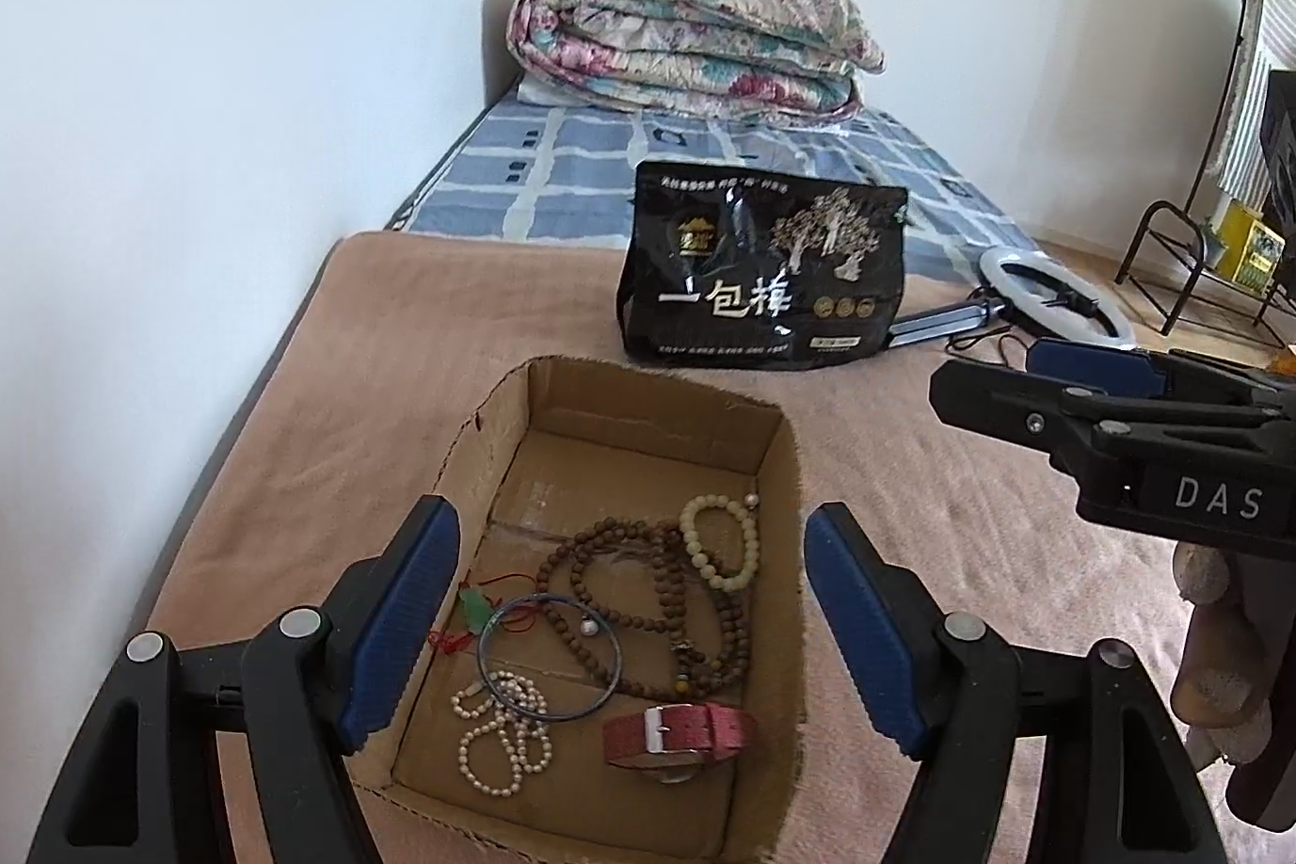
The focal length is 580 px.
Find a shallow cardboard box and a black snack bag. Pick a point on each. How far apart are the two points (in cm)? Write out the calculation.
Shallow cardboard box: pixel (568, 444), depth: about 37.0 cm
Black snack bag: pixel (746, 265), depth: about 43.1 cm
Offset across the image: about 17.9 cm
Depth offset = 43.1 - 37.0 = 6.1 cm
Distance = sqrt(offset across the image^2 + depth offset^2) = sqrt(17.9^2 + 6.1^2) = 18.9 cm
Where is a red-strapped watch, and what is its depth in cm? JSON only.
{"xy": [689, 733], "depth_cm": 18.4}
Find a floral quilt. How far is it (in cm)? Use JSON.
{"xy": [689, 37], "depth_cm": 98.4}
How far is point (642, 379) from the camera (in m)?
0.347
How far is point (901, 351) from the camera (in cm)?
50.5
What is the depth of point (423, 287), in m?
0.499
